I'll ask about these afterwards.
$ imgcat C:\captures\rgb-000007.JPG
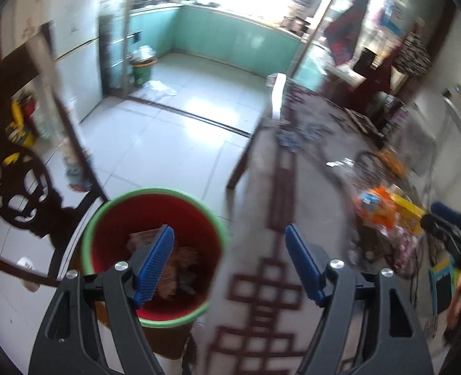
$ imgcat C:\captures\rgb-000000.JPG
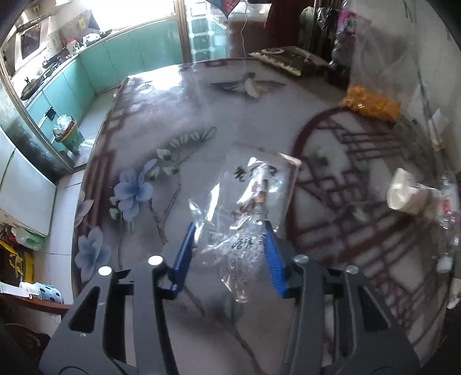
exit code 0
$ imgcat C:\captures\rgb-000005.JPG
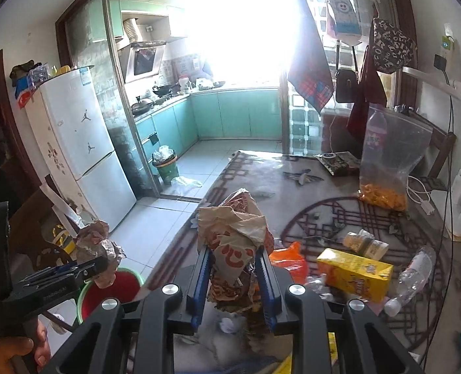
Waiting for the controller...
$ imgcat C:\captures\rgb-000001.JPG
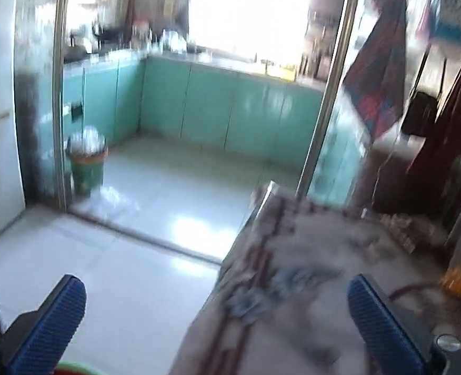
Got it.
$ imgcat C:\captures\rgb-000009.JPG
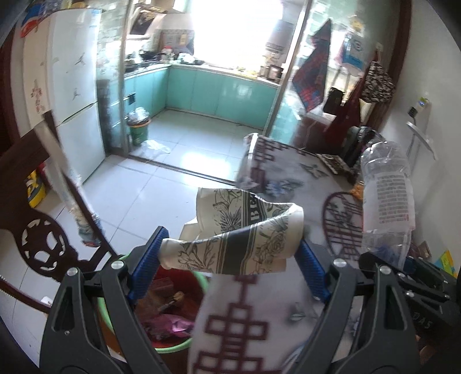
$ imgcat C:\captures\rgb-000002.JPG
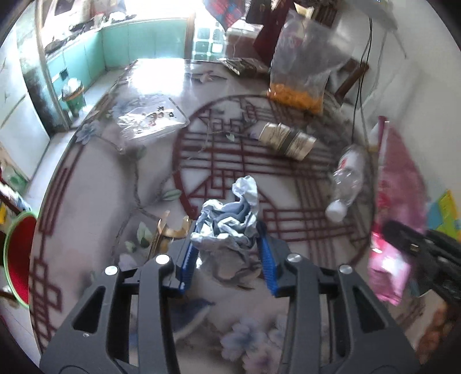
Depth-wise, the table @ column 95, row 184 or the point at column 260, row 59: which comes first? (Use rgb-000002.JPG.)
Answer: The table @ column 95, row 184
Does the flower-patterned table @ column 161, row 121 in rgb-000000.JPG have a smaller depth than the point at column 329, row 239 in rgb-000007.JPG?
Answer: Yes
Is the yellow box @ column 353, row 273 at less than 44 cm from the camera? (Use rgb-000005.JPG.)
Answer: Yes
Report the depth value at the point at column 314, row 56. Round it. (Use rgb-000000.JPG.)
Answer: Approx. 30 cm
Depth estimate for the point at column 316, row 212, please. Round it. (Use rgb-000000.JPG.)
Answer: Approx. 16 cm
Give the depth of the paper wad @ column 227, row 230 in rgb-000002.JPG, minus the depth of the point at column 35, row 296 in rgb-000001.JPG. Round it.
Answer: -107 cm
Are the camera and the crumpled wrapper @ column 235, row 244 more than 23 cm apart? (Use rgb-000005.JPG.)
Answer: No
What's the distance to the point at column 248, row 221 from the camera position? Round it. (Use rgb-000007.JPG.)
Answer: Approx. 27 cm
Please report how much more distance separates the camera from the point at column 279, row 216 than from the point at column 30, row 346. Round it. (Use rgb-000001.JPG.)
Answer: Approx. 62 cm
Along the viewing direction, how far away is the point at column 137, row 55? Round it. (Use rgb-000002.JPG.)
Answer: Approx. 178 cm
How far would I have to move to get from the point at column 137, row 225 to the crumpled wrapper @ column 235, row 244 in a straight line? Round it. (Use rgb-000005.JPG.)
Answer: Approx. 176 cm
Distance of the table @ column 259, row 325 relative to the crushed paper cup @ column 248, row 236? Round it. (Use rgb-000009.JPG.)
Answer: Approx. 25 cm
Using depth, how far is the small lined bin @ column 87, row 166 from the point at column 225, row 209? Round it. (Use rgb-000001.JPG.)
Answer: Approx. 90 cm
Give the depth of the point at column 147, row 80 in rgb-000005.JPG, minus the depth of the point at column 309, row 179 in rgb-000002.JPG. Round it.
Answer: 217 cm
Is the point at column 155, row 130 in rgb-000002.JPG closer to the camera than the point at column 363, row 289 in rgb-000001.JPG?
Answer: No
